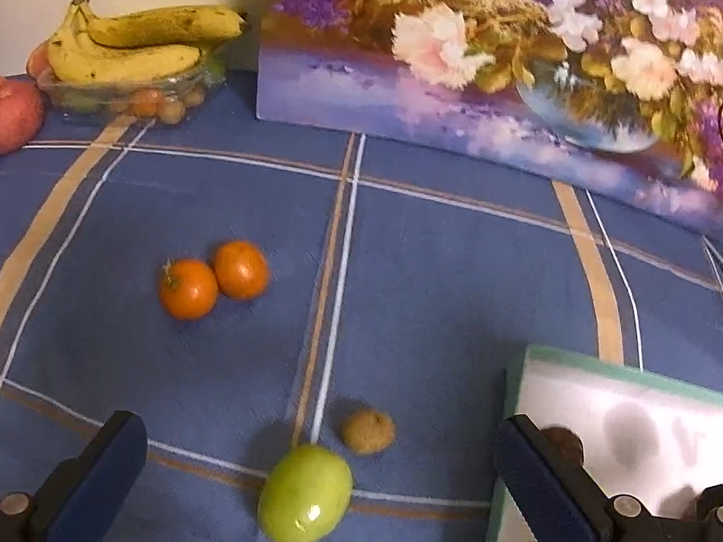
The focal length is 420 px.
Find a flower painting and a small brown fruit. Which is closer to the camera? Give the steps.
Flower painting: pixel (529, 16), depth ≈ 25.7 cm
Small brown fruit: pixel (369, 431), depth ≈ 19.8 cm
Compare the depths: 19.8 < 25.7
Closer to the camera: small brown fruit
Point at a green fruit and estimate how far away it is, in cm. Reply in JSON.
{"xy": [305, 494], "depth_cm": 16.6}
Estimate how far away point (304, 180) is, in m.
0.315
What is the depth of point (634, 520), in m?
0.055
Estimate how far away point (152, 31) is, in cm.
31.1
